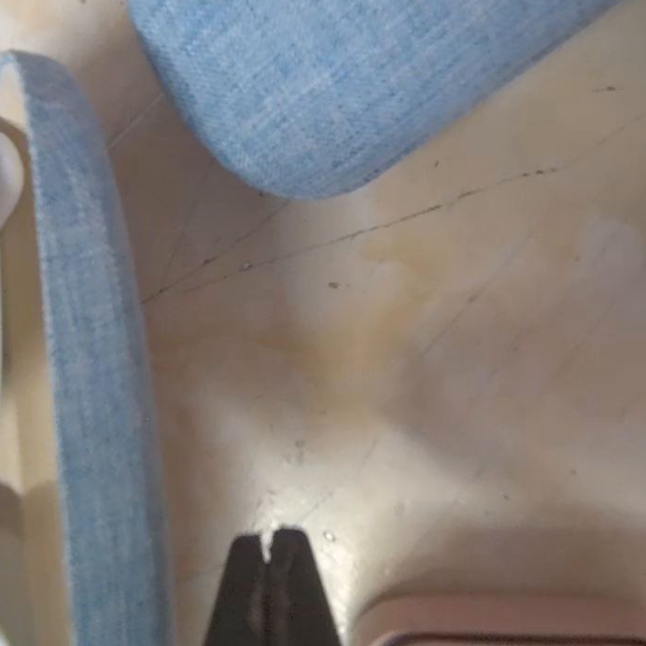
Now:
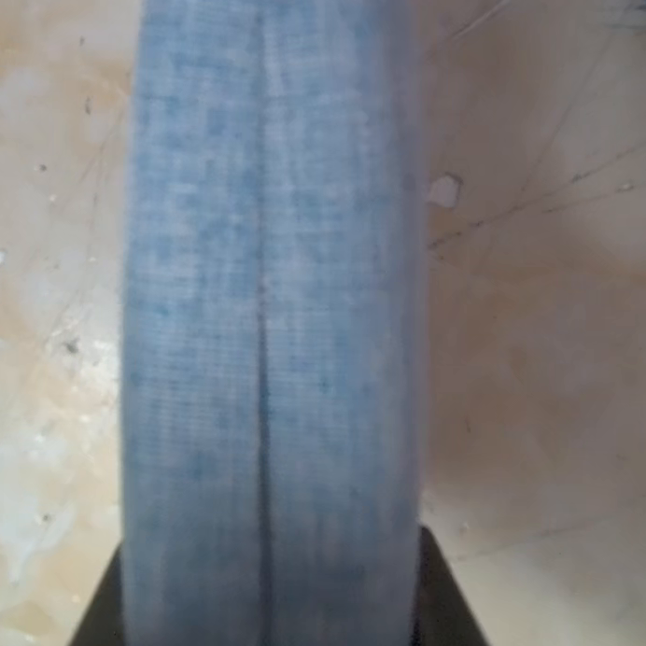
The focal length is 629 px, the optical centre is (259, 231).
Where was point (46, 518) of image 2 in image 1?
out of view
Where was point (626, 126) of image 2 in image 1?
[238, 217]
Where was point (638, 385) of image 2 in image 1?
[276, 430]
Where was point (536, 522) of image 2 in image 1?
[213, 551]
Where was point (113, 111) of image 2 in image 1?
out of view
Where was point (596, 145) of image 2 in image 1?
[217, 234]
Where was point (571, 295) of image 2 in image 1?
[215, 359]
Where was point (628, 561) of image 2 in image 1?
hidden
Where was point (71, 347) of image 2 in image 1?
out of view
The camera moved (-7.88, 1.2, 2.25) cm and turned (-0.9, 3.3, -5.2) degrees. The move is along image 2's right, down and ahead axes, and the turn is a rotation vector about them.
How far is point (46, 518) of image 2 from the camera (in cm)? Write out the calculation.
Same point in image 1: out of view, so can't triangulate
Depth ≈ 13.3 cm
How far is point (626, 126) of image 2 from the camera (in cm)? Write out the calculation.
Same point in image 1: (238, 217)
Lens distortion: small, but non-square pixels can throw off triangulation
Depth ≈ 11.4 cm
